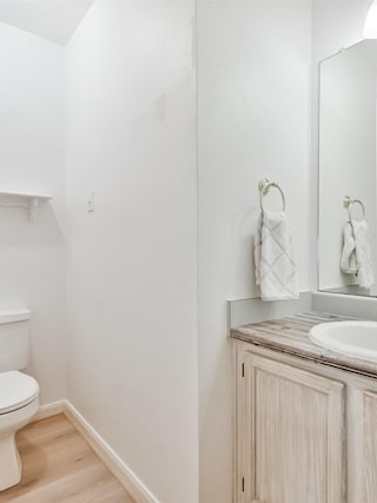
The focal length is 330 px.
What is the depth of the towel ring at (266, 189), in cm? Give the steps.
Edge pixels: (262, 179), (262, 210)
True size: about 12.6 cm
Size in the image = 210 - 179 = 31 px
Distance from the camera = focal length * true size / size in the image = 330 * 12.6 / 31 = 134.1 cm
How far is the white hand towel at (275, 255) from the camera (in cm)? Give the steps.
Edge pixels: (272, 211), (278, 300)
True size: about 34.7 cm
Size in the image = sqrt((278 - 272)^2 + (300 - 211)^2) = 89 px
Distance from the camera = focal length * true size / size in the image = 330 * 34.7 / 89 = 128.7 cm
